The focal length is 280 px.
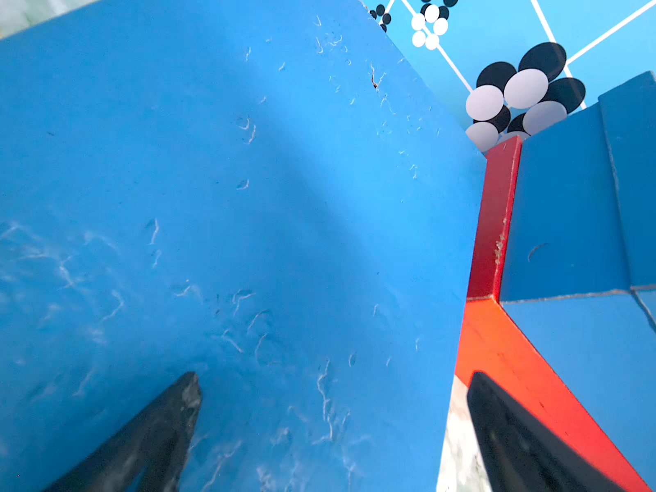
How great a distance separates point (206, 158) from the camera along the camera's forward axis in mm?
134

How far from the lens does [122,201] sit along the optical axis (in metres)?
0.11

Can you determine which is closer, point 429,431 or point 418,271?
point 429,431

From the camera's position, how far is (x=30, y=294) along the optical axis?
9.1 centimetres

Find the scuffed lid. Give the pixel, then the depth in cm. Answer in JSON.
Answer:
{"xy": [220, 191], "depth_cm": 13.4}

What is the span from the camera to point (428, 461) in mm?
156

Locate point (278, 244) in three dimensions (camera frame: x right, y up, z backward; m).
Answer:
(-0.026, 0.001, -0.144)

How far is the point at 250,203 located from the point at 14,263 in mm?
85

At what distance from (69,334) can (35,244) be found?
31 millimetres

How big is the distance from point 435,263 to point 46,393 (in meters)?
0.21

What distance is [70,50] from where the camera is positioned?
11.4 centimetres

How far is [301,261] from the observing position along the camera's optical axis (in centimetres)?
14.9

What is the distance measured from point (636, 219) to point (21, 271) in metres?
0.32

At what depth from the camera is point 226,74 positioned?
0.15 metres

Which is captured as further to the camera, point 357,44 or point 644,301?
point 357,44

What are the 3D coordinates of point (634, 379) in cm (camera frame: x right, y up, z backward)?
(22.2, -9.1, -20.4)

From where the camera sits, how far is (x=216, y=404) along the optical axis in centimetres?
11.2

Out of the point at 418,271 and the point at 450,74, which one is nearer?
the point at 418,271
